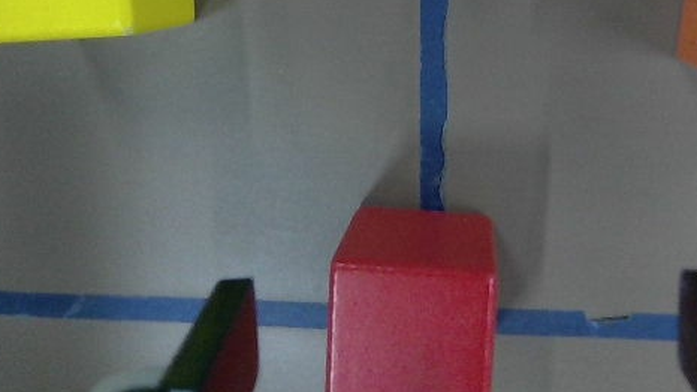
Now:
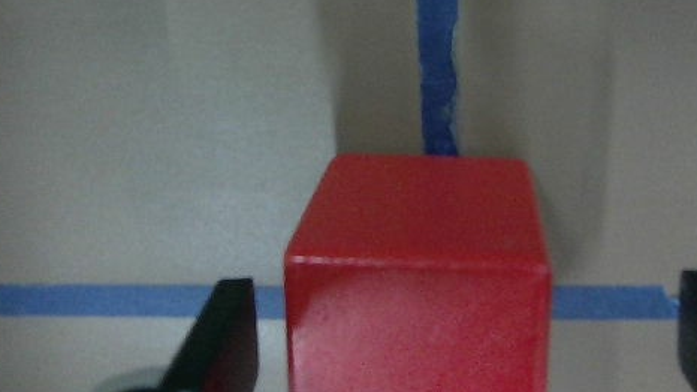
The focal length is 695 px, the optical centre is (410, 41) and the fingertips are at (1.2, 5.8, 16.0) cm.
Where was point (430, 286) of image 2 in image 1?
[420, 285]
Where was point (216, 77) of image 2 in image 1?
[280, 150]
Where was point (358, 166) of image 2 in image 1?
[375, 214]
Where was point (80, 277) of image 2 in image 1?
[168, 291]
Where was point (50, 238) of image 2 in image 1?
[149, 262]
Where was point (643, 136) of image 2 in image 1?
[570, 204]
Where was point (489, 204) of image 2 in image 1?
[461, 241]
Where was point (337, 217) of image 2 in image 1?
[360, 242]
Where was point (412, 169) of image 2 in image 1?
[411, 217]
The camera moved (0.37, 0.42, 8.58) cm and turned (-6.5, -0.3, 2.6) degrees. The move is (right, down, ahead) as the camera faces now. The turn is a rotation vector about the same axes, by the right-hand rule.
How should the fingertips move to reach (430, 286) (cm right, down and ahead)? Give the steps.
Match in image 1: (420, 285)
Lens distortion: small
With the camera's turn undone = (420, 285) rotated by (6.5, 0.3, -2.6) degrees = (432, 199)
Shift in y = 199 - 286 = -87 px
Pixels from centre = 199 - 41 = 158 px
Depth = (focal length × move down - pixels from centre × move ahead) / shift = (695 × 0.42 - 158 × 8.58) / (-87) = (291.9 - 1355.64) / (-87) = -1063.74 / (-87) = 12.2 cm
Right of the camera = (x - centre x) × depth / focal length = (430 - 410) × 12.2 / 695 = 0.4 cm
Down from the camera = (y - centre y) × depth / focal length = (286 - 41) × 12.2 / 695 = 4.3 cm
Offset = (right, down, depth) - fingertips = (0.4, 4.3, 12.2) - (1.2, 5.8, 16.0) = (-0.8, -1.5, -3.8) cm
Would closing now pinch that exact spot? no
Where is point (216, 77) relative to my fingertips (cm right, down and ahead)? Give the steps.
Match in image 1: (280, 150)
Lens distortion: small
With the camera's turn undone = (280, 150) rotated by (6.5, 0.3, -2.6) degrees = (288, 76)
Shift in x = 288 - 216 = 72 px
Pixels from centre = 288 - 410 = -122 px
Depth = (focal length × move right - pixels from centre × move ahead) / shift = (695 × 0.37 - (-122) × 8.58) / 72 = (257.15 - (-1046.76)) / 72 = 1303.91 / 72 = 18.1 cm
Right of the camera = (x - centre x) × depth / focal length = (216 - 410) × 18.1 / 695 = -5.1 cm
Down from the camera = (y - centre y) × depth / focal length = (77 - 41) × 18.1 / 695 = 0.9 cm
Offset = (right, down, depth) - fingertips = (-5.1, 0.9, 18.1) - (1.2, 5.8, 16.0) = (-6.3, -4.9, 2.1) cm
Would closing now pinch that exact spot? no
